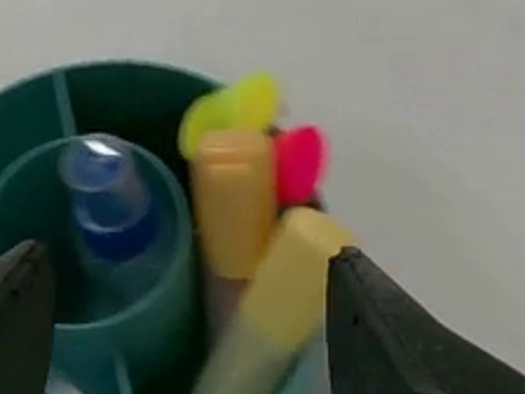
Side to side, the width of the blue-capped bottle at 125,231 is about 2.5 centimetres.
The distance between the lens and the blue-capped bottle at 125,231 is 25.6 centimetres.
